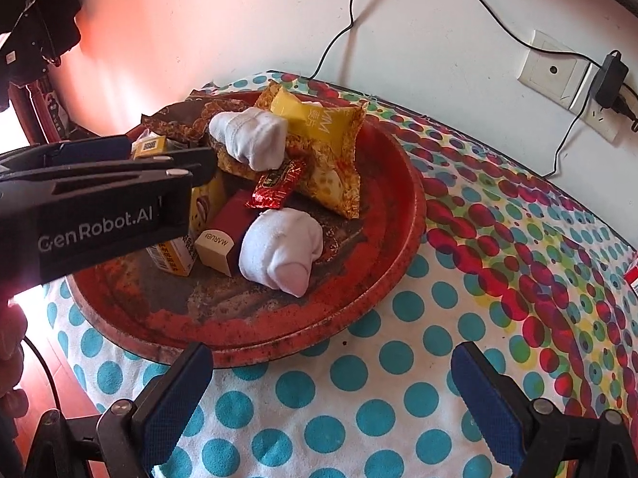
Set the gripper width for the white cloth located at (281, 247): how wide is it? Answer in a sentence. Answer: That'd be about 4.9 centimetres.
